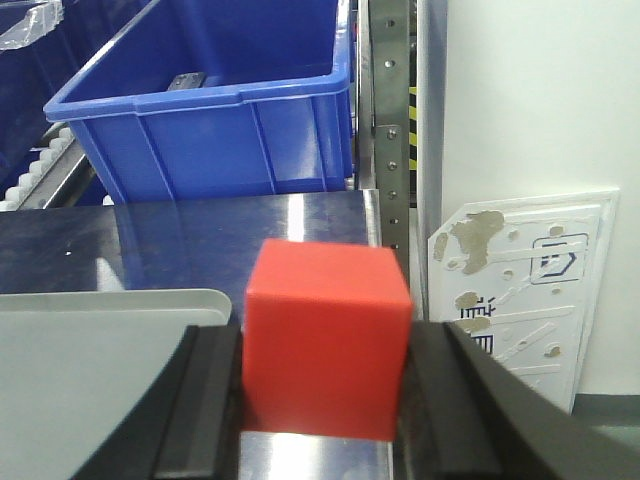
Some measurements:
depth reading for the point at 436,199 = 90.8cm
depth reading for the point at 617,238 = 85.9cm
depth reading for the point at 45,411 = 36.2cm
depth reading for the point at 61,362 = 40.1cm
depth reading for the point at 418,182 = 106.6cm
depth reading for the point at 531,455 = 6.6cm
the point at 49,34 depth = 88.0cm
